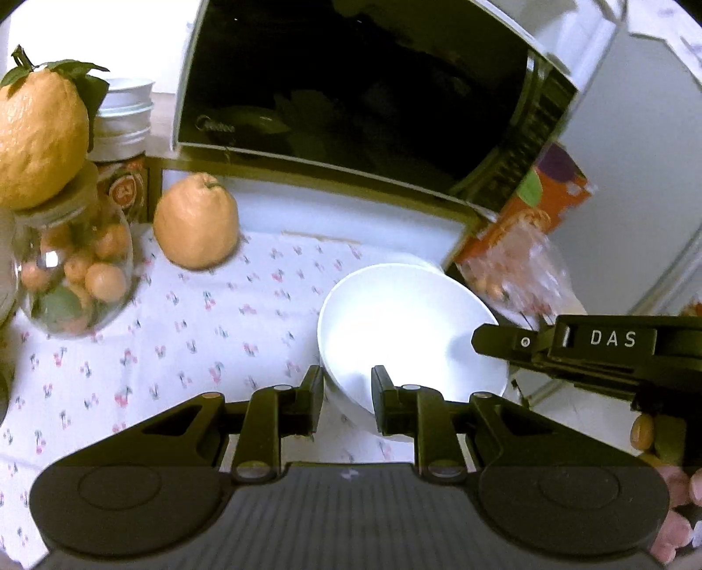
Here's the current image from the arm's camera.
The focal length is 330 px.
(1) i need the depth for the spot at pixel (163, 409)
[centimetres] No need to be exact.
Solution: Depth: 22cm.
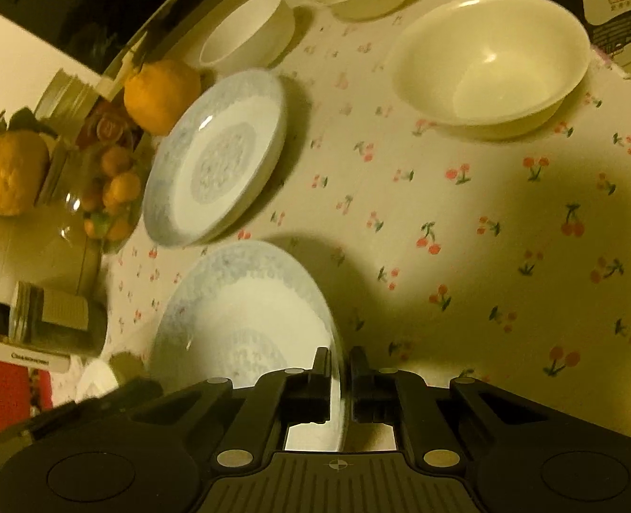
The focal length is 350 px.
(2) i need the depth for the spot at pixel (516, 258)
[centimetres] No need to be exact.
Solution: Depth: 15cm.
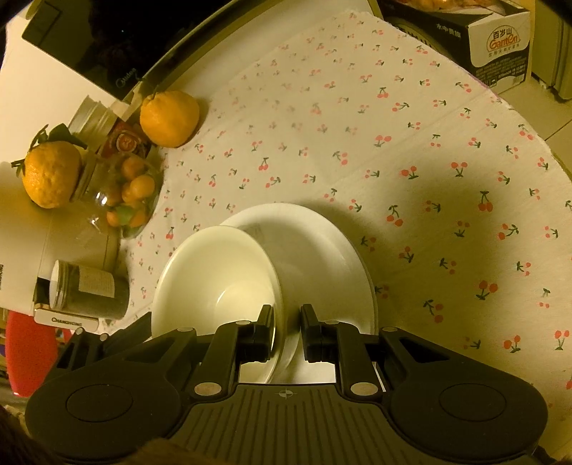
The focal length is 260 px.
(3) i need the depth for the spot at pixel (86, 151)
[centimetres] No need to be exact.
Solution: Depth: 29cm.
